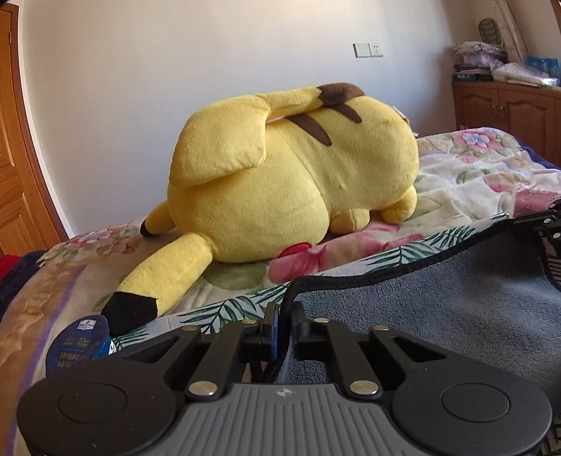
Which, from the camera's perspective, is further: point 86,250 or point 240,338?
point 86,250

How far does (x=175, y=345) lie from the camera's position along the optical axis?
77 millimetres

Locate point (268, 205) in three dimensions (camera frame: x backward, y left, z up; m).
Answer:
(-0.325, 0.014, 0.026)

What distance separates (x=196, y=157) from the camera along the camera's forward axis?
0.286m

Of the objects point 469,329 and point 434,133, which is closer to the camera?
point 469,329

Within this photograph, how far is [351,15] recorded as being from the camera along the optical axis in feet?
3.613

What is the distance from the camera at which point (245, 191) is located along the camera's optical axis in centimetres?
31.6

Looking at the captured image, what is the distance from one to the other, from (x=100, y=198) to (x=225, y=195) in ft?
4.477

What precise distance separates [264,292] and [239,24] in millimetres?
1350

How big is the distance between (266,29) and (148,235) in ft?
3.881

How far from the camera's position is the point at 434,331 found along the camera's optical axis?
167 mm

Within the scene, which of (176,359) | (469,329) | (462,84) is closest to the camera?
(176,359)

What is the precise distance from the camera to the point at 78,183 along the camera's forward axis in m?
1.218

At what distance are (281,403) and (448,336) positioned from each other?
16.8 centimetres

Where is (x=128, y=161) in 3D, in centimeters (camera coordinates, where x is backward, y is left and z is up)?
(-124.3, 79.3, 35.9)

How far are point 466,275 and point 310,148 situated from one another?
0.249 meters

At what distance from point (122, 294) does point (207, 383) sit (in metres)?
0.250

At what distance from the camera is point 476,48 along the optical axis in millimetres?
978

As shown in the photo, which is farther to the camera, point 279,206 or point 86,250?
point 86,250

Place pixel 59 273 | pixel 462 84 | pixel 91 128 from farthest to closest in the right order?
pixel 462 84
pixel 91 128
pixel 59 273

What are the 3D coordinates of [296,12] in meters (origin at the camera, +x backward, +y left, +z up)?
(-1.069, -0.073, 1.111)

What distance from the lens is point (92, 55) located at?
3.120 feet
